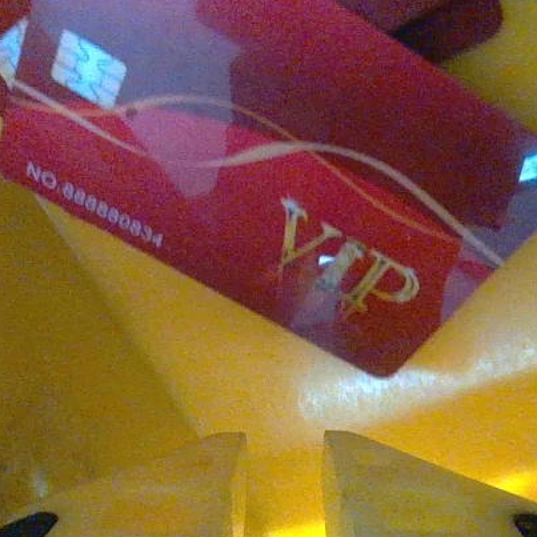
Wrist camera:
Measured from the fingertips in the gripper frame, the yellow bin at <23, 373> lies 4.4cm to the left, 1.7cm up and 0.1cm forward.
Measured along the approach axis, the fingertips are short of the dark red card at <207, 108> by 1.6cm.
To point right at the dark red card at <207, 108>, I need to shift 1.3cm to the left and 5.8cm up.
